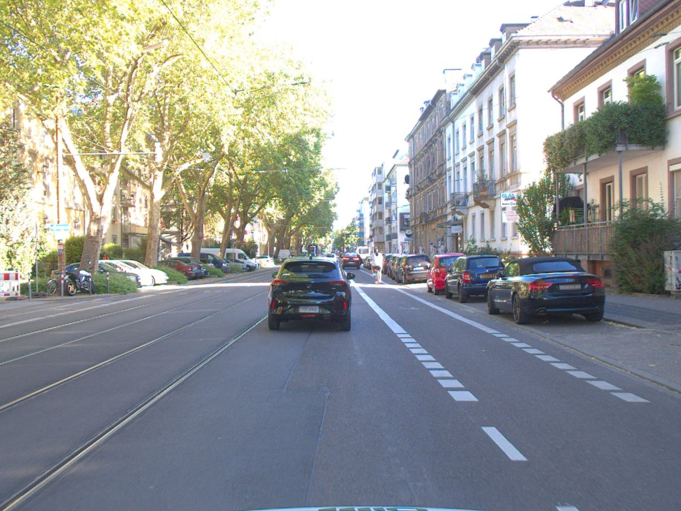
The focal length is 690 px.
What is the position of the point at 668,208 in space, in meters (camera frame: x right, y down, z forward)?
(10.08, -1.38, 21.20)

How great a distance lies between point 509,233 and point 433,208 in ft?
102

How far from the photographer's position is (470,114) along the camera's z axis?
166 ft

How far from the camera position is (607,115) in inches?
847

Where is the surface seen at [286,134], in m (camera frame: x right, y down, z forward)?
(-3.83, -8.17, 48.75)

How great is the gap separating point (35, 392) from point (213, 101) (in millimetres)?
26033

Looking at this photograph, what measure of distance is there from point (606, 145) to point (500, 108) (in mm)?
20978

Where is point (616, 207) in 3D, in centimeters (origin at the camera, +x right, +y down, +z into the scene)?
(875, -147, 2188)

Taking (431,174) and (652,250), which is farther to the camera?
(431,174)

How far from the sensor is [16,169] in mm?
39515

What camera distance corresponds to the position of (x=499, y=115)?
138 feet

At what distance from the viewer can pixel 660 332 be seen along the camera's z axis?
39.8ft

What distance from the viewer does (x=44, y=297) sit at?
90.7 ft

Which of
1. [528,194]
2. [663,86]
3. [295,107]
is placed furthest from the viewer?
[295,107]

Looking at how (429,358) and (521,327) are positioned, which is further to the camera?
(521,327)

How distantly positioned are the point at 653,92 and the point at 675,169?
2444 mm

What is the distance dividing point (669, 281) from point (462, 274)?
6136 mm

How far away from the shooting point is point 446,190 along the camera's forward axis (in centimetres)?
6081

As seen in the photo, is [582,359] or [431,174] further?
[431,174]

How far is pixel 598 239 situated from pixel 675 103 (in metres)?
4.67

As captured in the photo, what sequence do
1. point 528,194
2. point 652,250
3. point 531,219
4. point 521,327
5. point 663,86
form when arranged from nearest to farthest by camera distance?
1. point 521,327
2. point 652,250
3. point 663,86
4. point 531,219
5. point 528,194

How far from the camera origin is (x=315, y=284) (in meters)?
13.2

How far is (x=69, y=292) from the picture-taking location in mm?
28444
